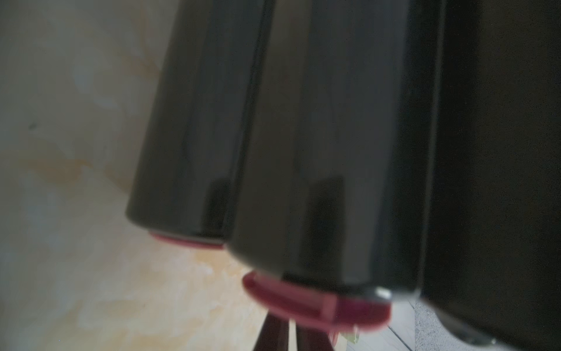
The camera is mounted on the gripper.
**From the camera, how far is the point at (199, 285)?**
14.1 cm

**distance camera the point at (151, 266)**
11.1 cm

**What depth would a depth sensor at the camera report for the point at (96, 328)?**
9.1 cm

**camera to the point at (74, 170) distance pls**
8.1 cm

**Which is further into the scene, the point at (152, 31) or the point at (72, 63)?**
The point at (152, 31)

**What distance is the point at (106, 120) from the camera at?**
8.9 cm

